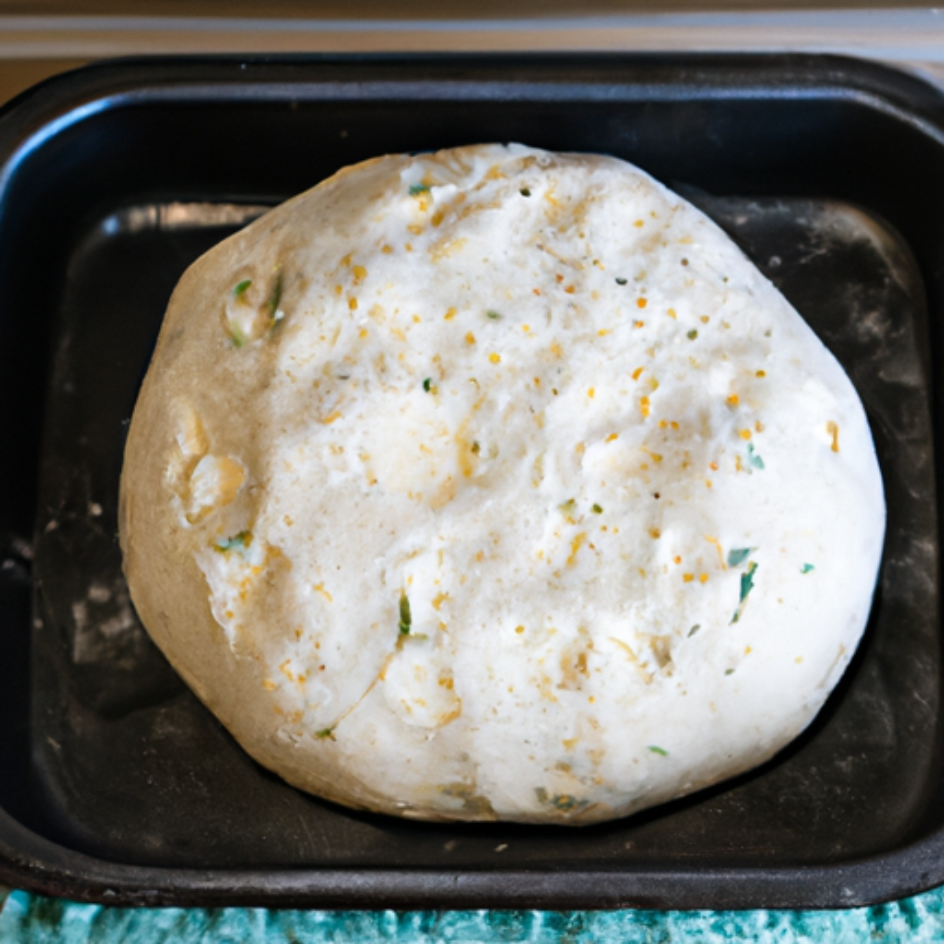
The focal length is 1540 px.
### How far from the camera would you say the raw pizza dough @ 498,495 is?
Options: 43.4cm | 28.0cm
43.4cm

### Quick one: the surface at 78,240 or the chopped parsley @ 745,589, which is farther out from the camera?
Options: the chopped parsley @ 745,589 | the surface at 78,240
the surface at 78,240

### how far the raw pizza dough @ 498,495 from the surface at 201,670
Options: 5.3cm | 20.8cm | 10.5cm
10.5cm

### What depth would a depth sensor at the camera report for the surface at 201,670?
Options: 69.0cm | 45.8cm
45.8cm

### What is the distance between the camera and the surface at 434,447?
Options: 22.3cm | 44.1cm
44.1cm

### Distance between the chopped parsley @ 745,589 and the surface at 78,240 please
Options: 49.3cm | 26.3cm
26.3cm

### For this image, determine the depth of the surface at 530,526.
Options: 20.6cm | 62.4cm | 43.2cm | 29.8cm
43.2cm

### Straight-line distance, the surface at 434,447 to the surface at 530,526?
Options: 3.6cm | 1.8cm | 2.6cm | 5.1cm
3.6cm

